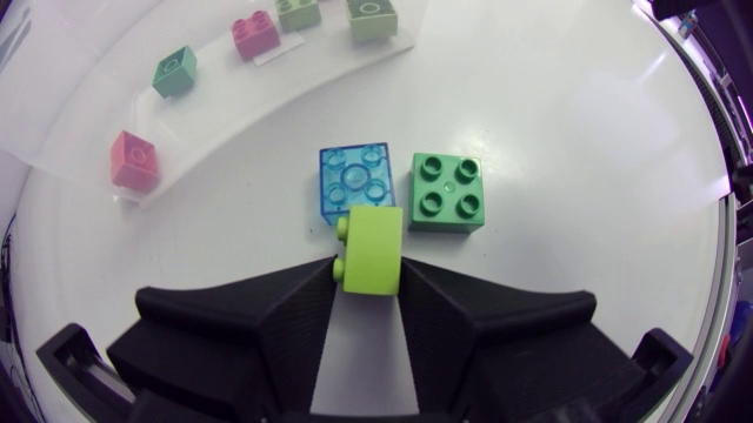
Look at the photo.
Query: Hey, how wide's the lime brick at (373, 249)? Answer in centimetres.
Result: About 2.1 centimetres
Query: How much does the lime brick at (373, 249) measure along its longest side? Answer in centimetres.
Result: About 3.4 centimetres
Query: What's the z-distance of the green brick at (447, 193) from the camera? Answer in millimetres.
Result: About 109 millimetres
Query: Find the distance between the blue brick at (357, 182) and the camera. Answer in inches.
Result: About 4.5 inches
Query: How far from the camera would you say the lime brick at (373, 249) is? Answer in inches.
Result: About 3.9 inches
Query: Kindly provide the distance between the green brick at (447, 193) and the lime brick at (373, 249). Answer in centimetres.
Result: About 3.9 centimetres
